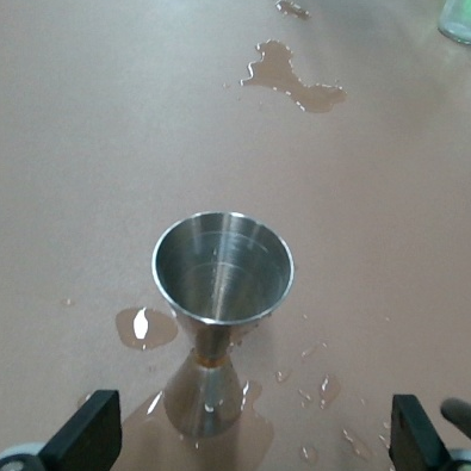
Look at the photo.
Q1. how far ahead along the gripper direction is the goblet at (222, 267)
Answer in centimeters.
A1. 2.1 cm.

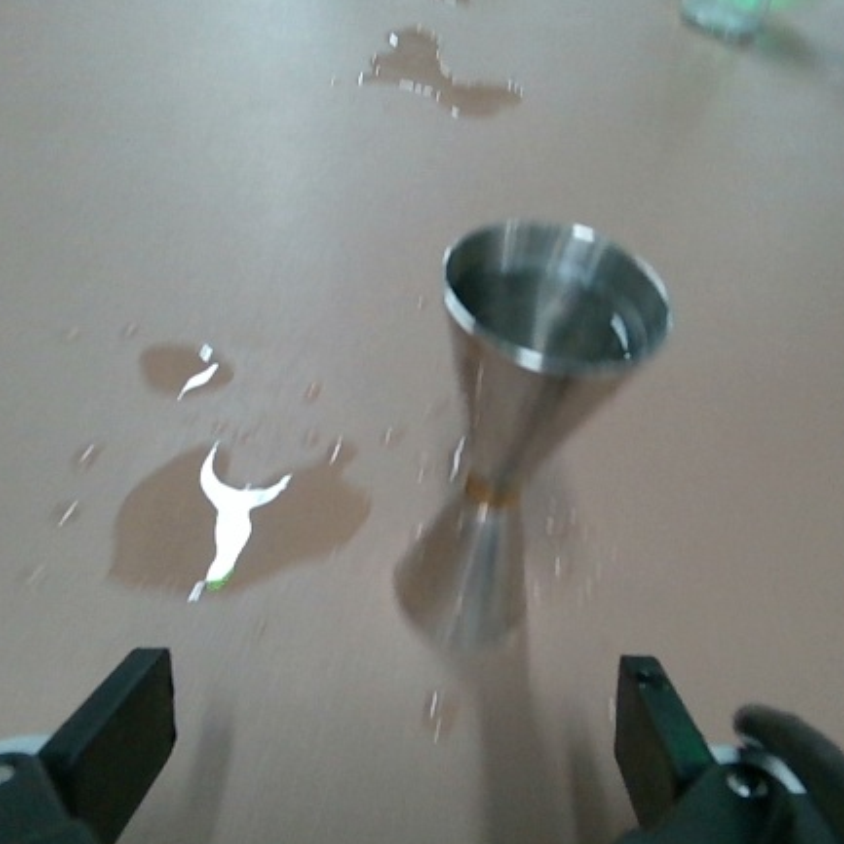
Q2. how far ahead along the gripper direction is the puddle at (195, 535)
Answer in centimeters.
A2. 7.4 cm.

